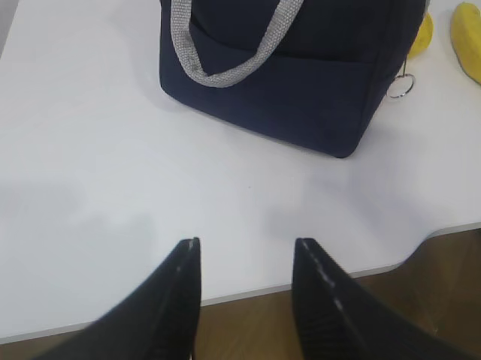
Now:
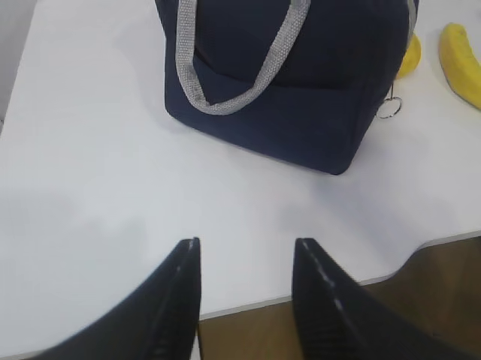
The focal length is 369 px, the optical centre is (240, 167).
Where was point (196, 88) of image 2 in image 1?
[192, 58]
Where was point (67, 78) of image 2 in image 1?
[56, 50]
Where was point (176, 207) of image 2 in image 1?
[170, 188]
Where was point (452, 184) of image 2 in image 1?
[464, 170]
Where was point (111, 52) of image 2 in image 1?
[104, 25]
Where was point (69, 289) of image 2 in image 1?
[51, 273]
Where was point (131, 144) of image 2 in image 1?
[122, 121]
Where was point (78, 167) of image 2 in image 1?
[65, 144]
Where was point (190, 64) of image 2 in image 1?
[186, 29]
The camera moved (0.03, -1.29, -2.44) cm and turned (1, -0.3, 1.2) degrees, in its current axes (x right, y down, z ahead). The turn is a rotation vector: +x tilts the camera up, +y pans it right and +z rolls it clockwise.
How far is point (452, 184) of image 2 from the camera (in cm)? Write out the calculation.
In image 1: (464, 170)
Lens distortion: small
Without the rotation = (464, 170) rotated by (-1, 0.3, -1.2) degrees = (467, 172)
Disparity in x = 467 − 452 = 15 px
Pixels from centre = 467 − 240 = 227 px
Depth = (focal length × move right − pixels from centre × move ahead) ÷ disparity = (369 × 0.03 − 227 × (-2.44)) ÷ 15 = (11.07 − (-553.88)) ÷ 15 = 564.95 ÷ 15 = 37.7 cm
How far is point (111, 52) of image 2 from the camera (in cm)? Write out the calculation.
In image 1: (104, 25)
Lens distortion: small
Without the rotation = (104, 25) rotated by (-1, 0.3, -1.2) degrees = (104, 35)
Disparity in y = 35 − 52 = -17 px
Pixels from centre = 35 − 167 = -132 px
Depth = (focal length × move down − pixels from centre × move ahead) ÷ disparity = (369 × (-1.29) − (-132) × (-2.44)) ÷ (-17) = (-476.01 − 322.08) ÷ (-17) = -798.09 ÷ (-17) = 46.9 cm
